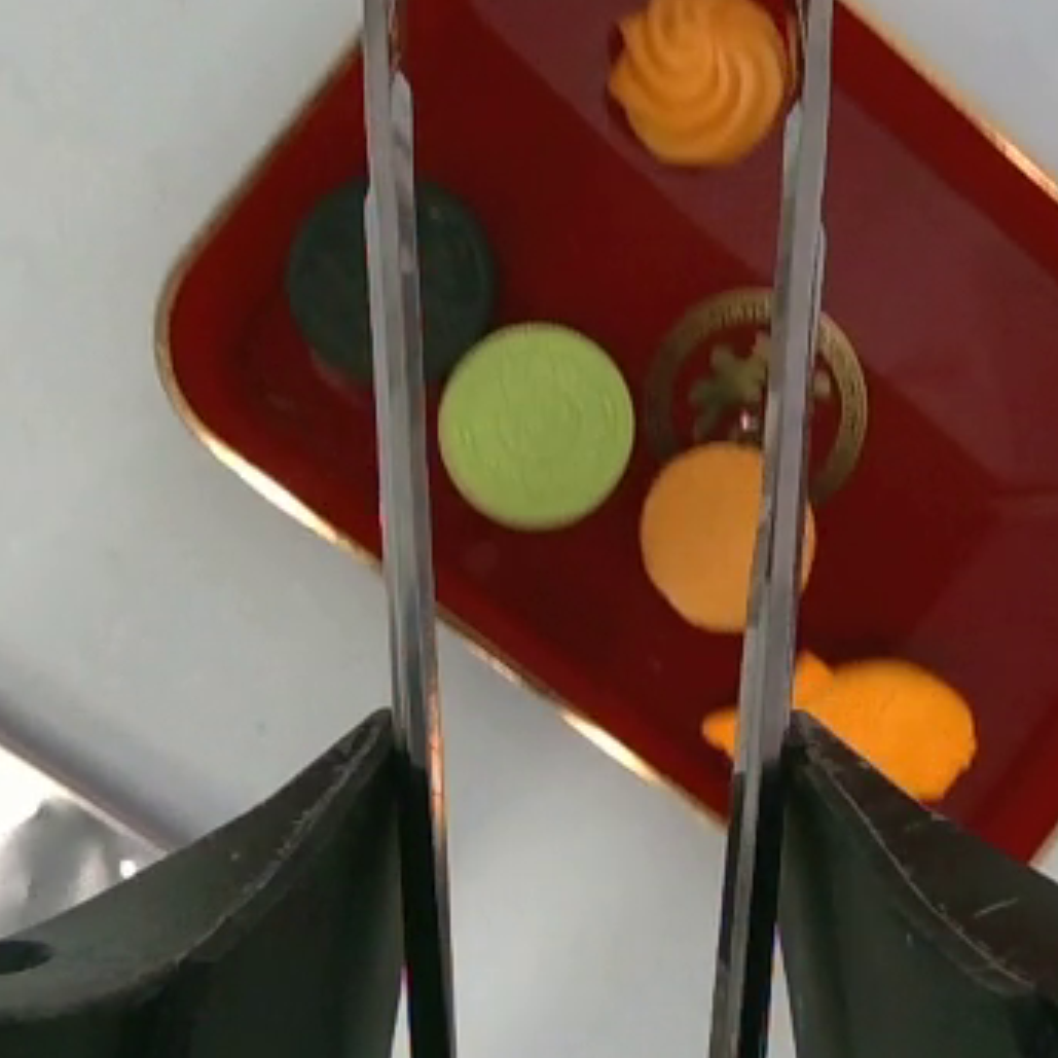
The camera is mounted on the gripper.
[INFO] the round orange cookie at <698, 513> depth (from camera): 11.0 inches
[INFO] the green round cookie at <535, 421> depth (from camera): 10.7 inches
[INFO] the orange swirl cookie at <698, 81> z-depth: 10.6 inches
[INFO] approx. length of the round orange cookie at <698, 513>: 1.6 inches
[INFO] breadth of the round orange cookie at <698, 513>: 1.0 inches
